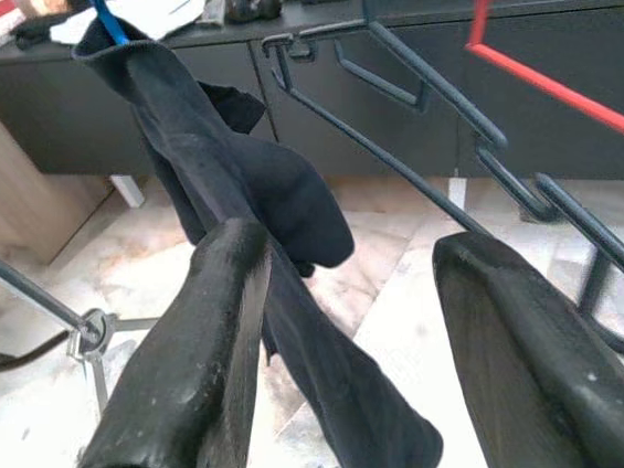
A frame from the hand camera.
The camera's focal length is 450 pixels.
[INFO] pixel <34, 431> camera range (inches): 36
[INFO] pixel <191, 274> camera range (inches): 3
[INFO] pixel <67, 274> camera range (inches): 48
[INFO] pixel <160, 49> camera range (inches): 9
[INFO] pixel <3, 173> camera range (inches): 47
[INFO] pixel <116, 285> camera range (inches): 46
